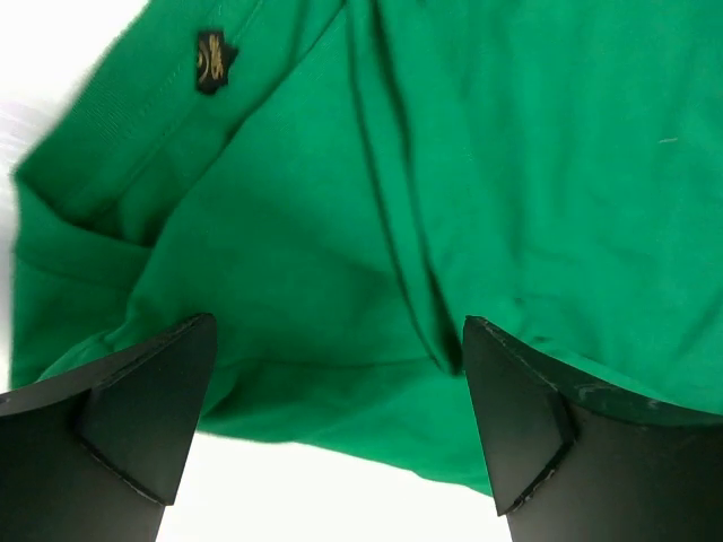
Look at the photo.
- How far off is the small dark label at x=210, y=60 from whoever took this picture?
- approx. 13.1 cm
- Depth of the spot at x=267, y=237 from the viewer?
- approx. 15.6 cm
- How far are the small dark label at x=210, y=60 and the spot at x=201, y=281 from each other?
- approx. 7.0 cm
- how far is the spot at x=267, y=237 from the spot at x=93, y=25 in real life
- approx. 7.8 cm
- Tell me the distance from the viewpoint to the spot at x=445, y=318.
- approx. 19.7 cm
